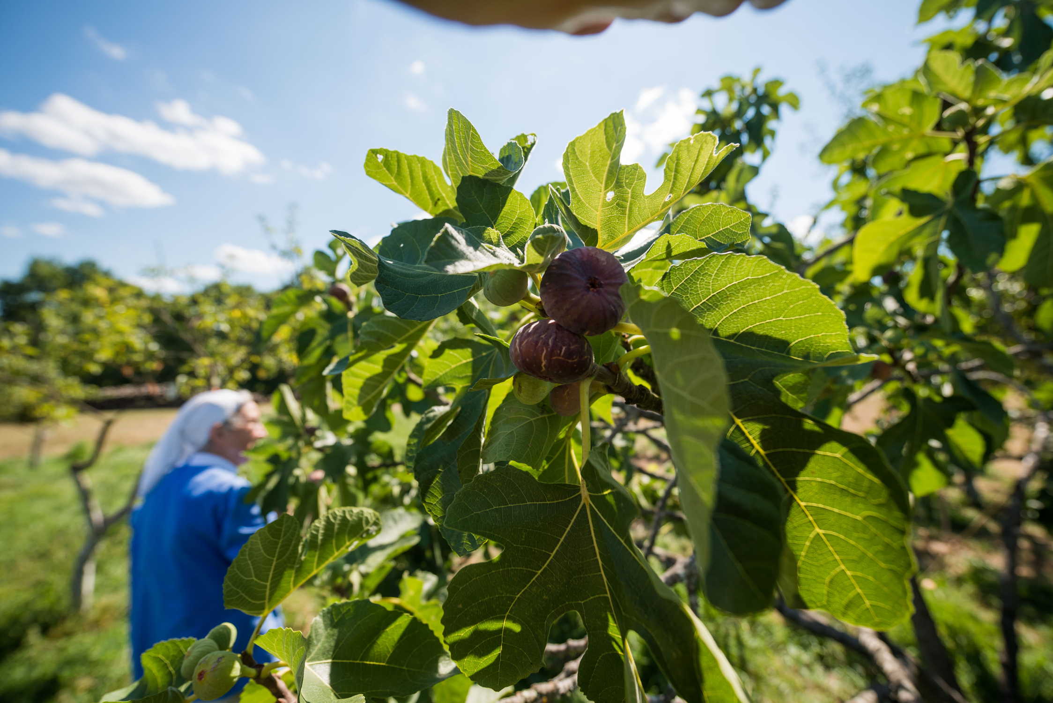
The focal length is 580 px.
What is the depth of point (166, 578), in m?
1.135
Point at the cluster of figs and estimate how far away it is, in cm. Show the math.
Location: (561, 325)
Edge pixels: (536, 403), (587, 247)
Apparent size = sqrt((587 - 536)^2 + (403 - 247)^2) = 164 px
True size ≈ 9.5 cm
Distance = focal length * true size / apparent size = 580 * 9.5 / 164 = 33.6 cm
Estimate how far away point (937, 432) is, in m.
0.782
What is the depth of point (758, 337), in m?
0.329
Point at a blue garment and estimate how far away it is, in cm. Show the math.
Location: (192, 556)
Edge pixels: (137, 678), (206, 454)
Apparent size = sqrt((206 - 137)^2 + (678 - 454)^2) = 234 px
True size ≈ 46.4 cm
Distance = focal length * true size / apparent size = 580 * 46.4 / 234 = 115.0 cm
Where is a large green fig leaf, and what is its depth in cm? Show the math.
Location: (800, 444)
Edge pixels: (724, 254), (889, 624)
Apparent size = sqrt((889 - 724)^2 + (624 - 254)^2) = 405 px
True size ≈ 21.9 cm
Distance = focal length * true size / apparent size = 580 * 21.9 / 405 = 31.4 cm
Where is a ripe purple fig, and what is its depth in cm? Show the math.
Location: (583, 290)
Edge pixels: (573, 249), (595, 333)
Apparent size = sqrt((595 - 573)^2 + (333 - 249)^2) = 87 px
True size ≈ 5.0 cm
Distance = focal length * true size / apparent size = 580 * 5.0 / 87 = 33.3 cm
